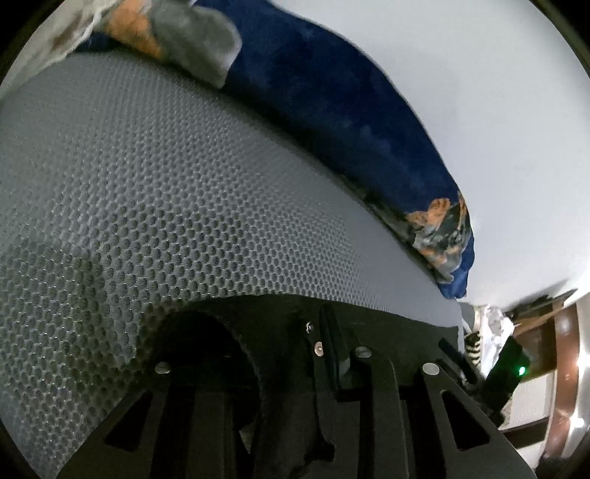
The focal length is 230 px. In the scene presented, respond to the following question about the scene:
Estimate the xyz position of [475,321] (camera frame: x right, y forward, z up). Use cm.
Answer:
(93.6, 86.4, -37.8)

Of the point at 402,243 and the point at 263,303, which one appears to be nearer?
the point at 263,303

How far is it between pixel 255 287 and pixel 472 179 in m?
0.405

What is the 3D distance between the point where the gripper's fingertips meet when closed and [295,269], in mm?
36

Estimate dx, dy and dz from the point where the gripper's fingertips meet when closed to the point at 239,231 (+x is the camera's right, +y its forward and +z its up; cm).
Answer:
(-3.5, 0.6, 4.5)

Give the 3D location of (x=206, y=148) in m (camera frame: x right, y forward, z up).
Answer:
(-0.060, 0.133, 0.067)

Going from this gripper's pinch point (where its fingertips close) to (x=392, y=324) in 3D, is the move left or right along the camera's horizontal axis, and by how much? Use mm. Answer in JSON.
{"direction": "right", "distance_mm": 102}

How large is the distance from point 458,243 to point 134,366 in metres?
0.441

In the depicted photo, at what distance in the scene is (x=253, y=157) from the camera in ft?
0.530

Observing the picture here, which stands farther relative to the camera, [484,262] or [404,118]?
[484,262]

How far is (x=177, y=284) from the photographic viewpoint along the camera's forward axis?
0.327 feet

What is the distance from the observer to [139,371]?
72 mm

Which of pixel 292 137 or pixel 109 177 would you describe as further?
pixel 292 137

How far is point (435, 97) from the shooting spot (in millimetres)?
203

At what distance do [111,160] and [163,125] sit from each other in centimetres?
4.5

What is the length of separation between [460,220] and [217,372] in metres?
0.377

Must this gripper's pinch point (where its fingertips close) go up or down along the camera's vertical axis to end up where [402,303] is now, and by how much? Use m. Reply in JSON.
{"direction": "down", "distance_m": 0.039}

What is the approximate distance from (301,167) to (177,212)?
12.6 cm

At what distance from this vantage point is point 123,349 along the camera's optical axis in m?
0.071

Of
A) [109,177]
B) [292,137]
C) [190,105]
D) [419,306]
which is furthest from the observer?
[419,306]

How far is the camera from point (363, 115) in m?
0.160

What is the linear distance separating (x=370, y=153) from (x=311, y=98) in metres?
0.076

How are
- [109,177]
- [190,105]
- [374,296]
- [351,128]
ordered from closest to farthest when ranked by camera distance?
[109,177]
[190,105]
[351,128]
[374,296]

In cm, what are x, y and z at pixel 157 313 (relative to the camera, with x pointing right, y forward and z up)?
(-6.4, 8.8, -3.0)

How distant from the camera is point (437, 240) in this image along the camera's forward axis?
313 millimetres

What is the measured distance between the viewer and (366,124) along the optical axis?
0.544 feet

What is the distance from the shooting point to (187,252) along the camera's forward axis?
109mm
